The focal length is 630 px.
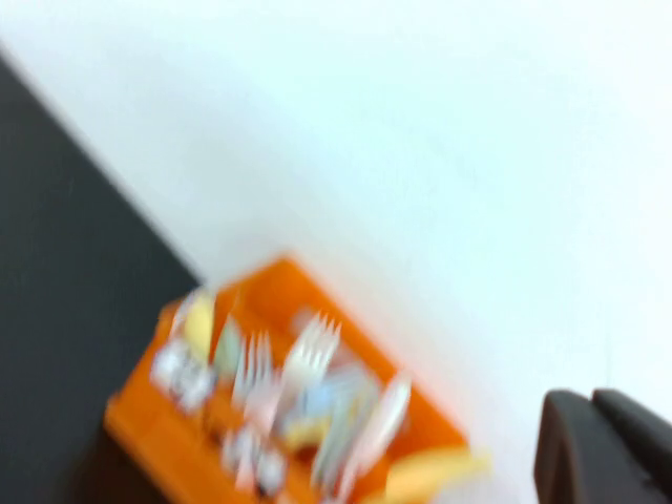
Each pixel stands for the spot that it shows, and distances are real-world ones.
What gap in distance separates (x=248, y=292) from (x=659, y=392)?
1.014ft

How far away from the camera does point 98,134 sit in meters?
0.662

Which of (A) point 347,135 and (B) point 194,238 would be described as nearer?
(A) point 347,135

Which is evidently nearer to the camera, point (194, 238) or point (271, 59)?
point (271, 59)

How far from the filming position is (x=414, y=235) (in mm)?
509

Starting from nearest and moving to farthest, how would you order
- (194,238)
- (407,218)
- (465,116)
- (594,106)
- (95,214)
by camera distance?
(594,106), (465,116), (407,218), (95,214), (194,238)

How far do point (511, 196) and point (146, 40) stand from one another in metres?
0.358

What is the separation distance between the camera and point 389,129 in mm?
492

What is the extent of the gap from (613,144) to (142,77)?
417 mm

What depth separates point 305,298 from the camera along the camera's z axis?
0.548 m

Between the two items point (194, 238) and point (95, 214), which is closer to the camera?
point (95, 214)

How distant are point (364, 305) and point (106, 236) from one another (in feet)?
0.779

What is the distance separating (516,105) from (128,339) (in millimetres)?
344

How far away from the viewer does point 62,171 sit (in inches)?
23.33

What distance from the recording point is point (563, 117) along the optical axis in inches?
16.86

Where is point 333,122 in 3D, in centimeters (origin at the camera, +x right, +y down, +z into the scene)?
(-0.1, -11.6, 51.4)

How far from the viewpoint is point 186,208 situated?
63.1cm

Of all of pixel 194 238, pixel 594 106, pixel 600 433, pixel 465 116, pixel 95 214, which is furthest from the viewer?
pixel 194 238

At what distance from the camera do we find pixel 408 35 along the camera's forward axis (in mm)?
459

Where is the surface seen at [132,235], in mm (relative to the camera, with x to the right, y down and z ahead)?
(-185, -28, 587)

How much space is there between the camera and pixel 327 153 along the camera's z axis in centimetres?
52.7

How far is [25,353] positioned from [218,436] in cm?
15.8

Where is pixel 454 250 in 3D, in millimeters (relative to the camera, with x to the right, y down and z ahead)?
(93, -12, 494)
